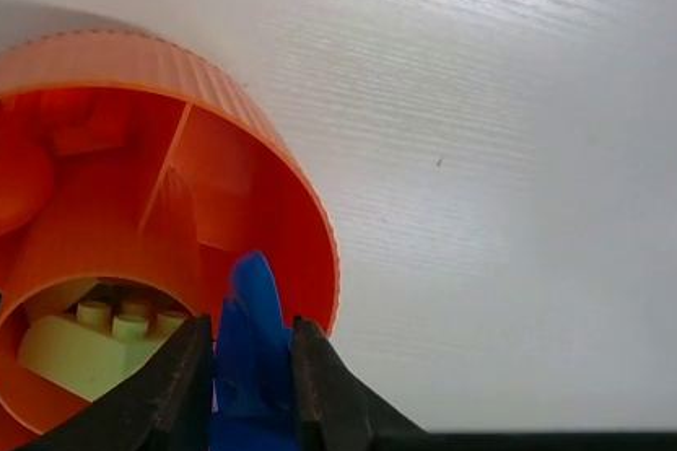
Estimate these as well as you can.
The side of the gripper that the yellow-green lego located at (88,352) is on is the left.
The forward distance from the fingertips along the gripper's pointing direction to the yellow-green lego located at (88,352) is 0.008m.
